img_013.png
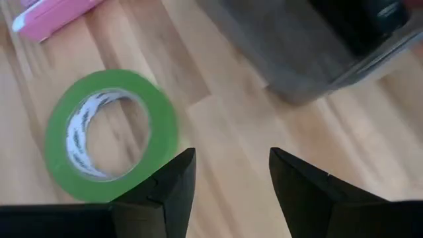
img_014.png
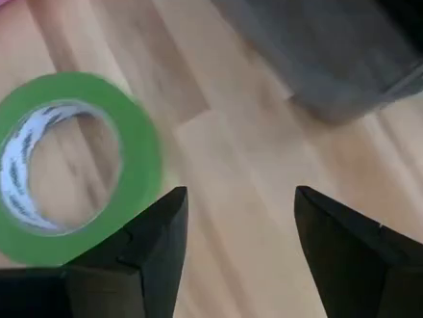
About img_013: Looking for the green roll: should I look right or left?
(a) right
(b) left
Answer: (b)
